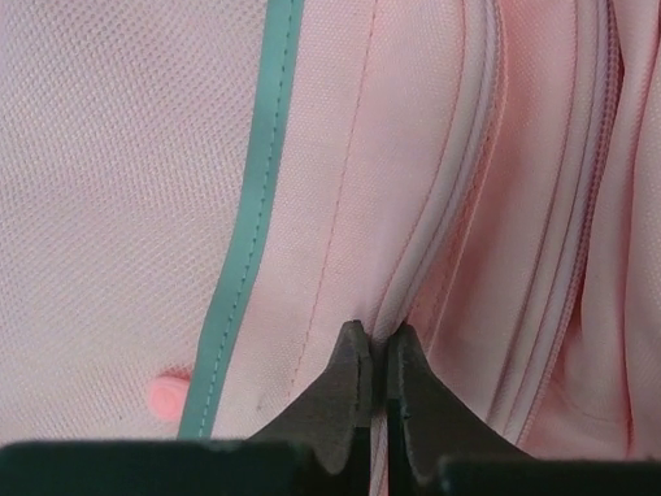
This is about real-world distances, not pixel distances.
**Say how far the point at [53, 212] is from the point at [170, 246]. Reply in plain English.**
In the real scene, the point at [53, 212] and the point at [170, 246] are separated by 3.8 cm, point to point.

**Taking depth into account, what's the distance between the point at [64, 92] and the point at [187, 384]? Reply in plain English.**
In the real scene, the point at [64, 92] and the point at [187, 384] are separated by 9.0 cm, point to point.

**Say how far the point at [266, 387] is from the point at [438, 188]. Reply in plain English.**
The straight-line distance between the point at [266, 387] and the point at [438, 188] is 7.4 cm.

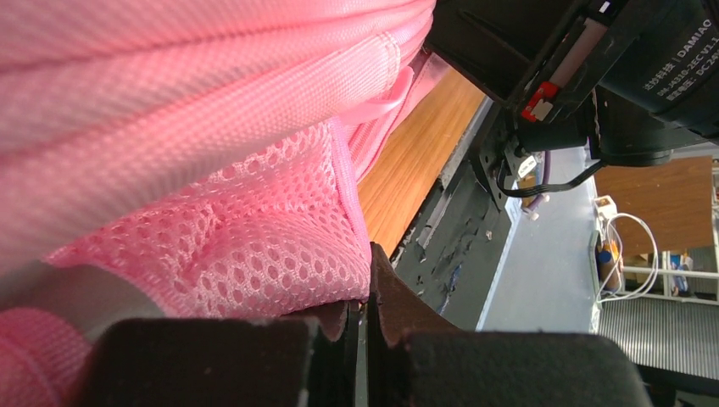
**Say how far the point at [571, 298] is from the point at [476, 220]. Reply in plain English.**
In the real scene, the point at [571, 298] and the point at [476, 220] are separated by 34.1 cm, point to point.

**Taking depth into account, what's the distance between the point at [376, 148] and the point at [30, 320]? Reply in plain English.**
In the real scene, the point at [376, 148] and the point at [30, 320] are separated by 13.9 cm, point to point.

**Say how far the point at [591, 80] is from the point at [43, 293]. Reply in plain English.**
The straight-line distance between the point at [591, 80] and the point at [43, 293] is 19.0 cm.

